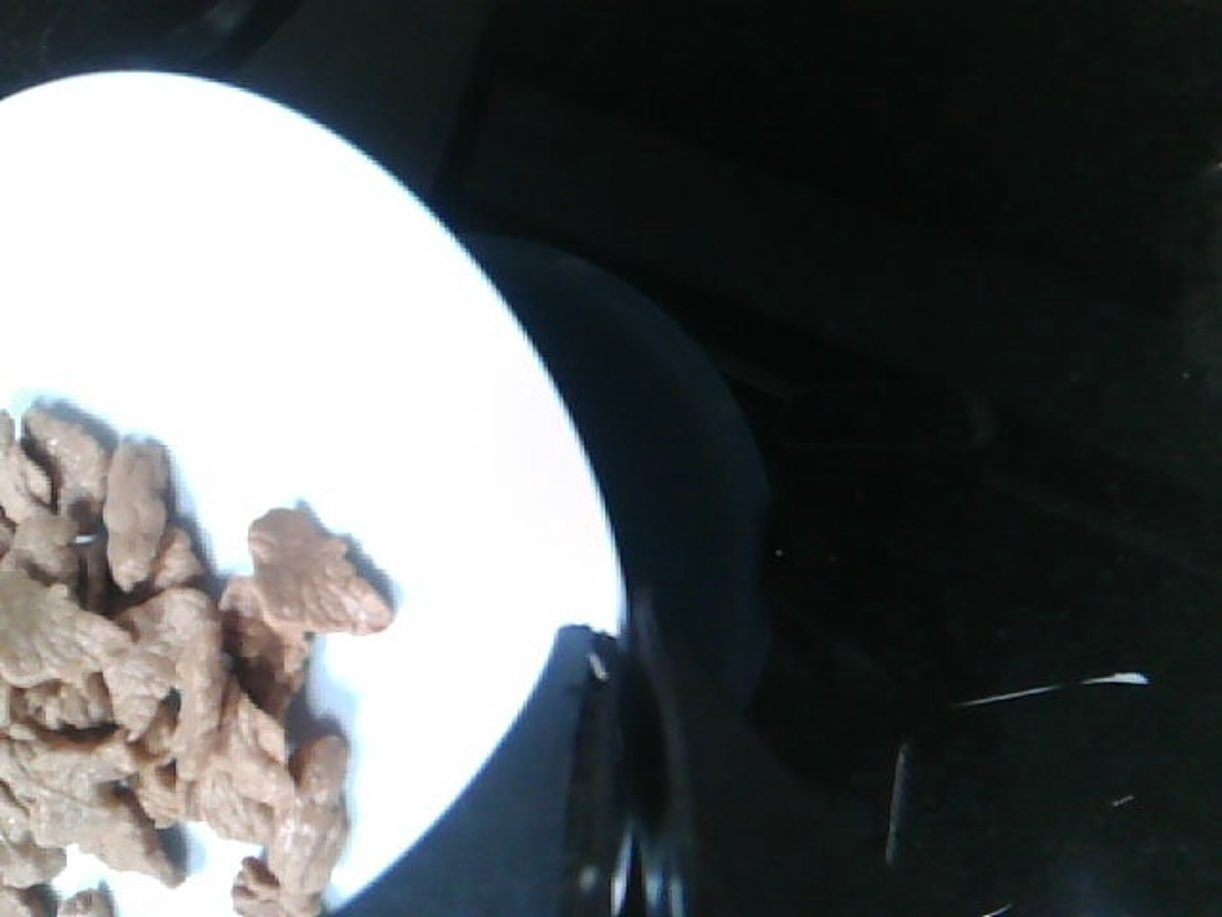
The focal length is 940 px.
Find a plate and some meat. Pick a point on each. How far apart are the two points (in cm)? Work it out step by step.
Plate: at (222, 281), depth ≈ 15.7 cm
Meat: at (138, 478), depth ≈ 16.8 cm
Difference in the image plane ≈ 3.8 cm
Depth difference = 16.8 - 15.7 = 1.1 cm
Total distance = √(difference in the image plane² + depth difference²) = √(3.8² + 1.1²) = 4.0 cm
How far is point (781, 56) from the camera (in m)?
0.182
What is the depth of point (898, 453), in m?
0.179
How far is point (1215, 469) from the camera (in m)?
0.164
